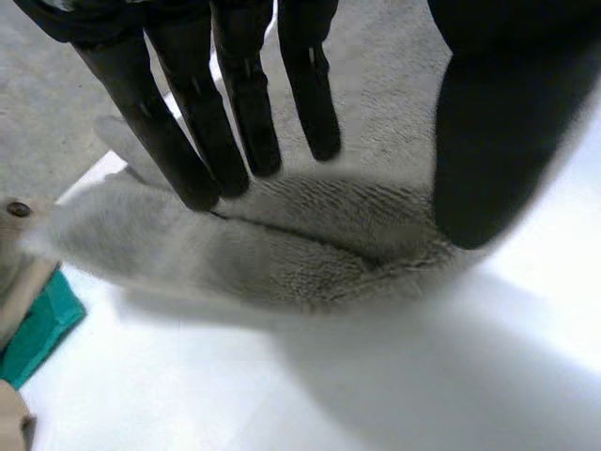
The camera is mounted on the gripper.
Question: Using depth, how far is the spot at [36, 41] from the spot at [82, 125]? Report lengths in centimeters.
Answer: Roughly 12 centimeters.

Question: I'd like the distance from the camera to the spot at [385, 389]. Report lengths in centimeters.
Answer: Roughly 15 centimeters.

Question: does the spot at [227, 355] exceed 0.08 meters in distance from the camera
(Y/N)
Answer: Y.

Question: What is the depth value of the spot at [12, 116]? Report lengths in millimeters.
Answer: Roughly 499 millimeters.

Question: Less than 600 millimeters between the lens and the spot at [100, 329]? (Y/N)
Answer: Y.

